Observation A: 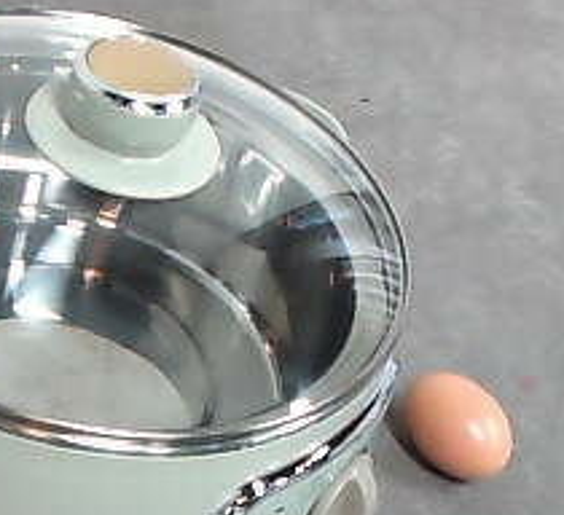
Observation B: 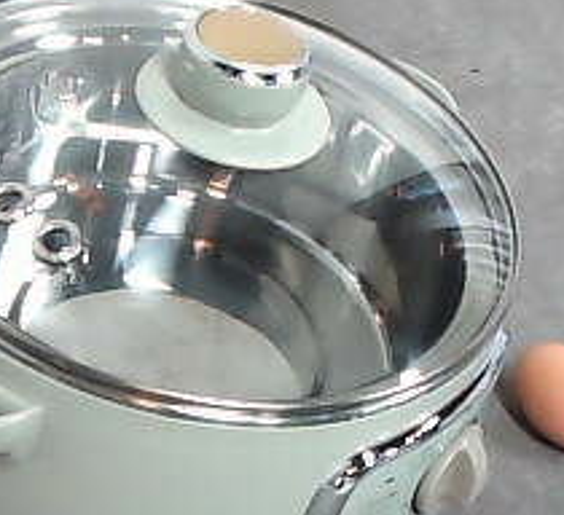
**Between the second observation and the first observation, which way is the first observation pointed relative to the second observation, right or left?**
Right

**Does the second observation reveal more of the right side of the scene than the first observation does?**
No

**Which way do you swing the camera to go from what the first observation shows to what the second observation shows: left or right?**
Left

